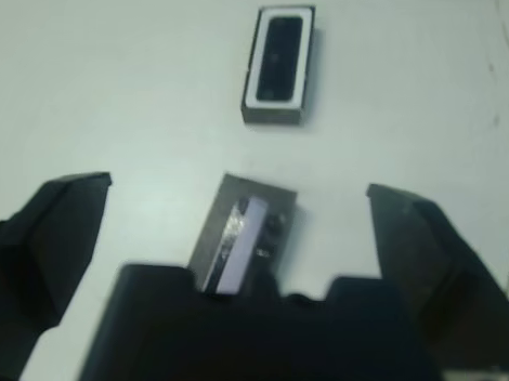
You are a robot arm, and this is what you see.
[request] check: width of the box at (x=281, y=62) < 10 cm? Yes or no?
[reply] yes
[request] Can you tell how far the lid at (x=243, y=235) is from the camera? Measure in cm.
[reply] 20.9
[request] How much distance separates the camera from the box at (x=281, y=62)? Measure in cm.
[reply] 24.9
